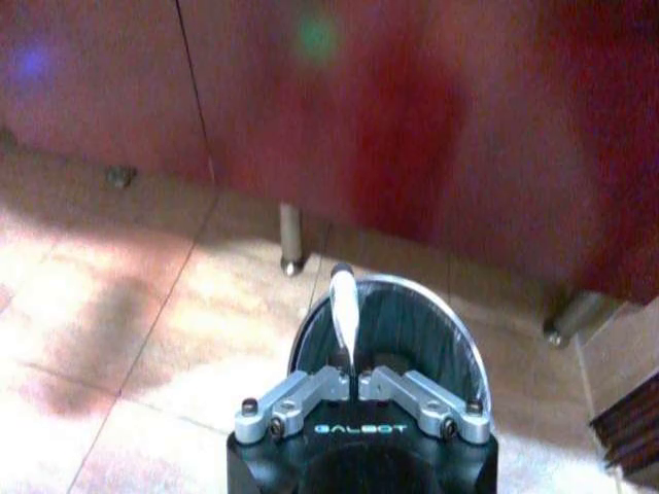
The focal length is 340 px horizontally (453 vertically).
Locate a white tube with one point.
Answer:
(344, 310)

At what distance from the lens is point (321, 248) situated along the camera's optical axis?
812 millimetres

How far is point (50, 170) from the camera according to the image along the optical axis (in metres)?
0.872

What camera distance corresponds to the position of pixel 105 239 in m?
0.776

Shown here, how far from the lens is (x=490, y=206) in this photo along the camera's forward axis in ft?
1.657

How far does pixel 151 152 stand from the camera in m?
0.601

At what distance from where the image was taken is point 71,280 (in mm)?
717

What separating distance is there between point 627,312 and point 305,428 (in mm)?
742

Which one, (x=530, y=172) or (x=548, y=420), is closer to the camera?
(x=530, y=172)

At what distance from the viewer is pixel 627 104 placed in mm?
387

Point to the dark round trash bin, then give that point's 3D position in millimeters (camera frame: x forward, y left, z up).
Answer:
(412, 318), at (470, -113, -68)

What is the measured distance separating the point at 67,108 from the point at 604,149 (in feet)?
2.739

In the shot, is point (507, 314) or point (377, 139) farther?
point (507, 314)

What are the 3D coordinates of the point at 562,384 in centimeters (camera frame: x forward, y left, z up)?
(69.0, -48.0, -20.4)

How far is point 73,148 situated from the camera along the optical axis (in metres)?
0.642

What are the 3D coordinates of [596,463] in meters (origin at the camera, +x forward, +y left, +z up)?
(0.615, -0.491, -0.292)

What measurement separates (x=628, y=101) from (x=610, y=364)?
1.419 ft

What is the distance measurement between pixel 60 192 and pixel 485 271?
107.0 cm
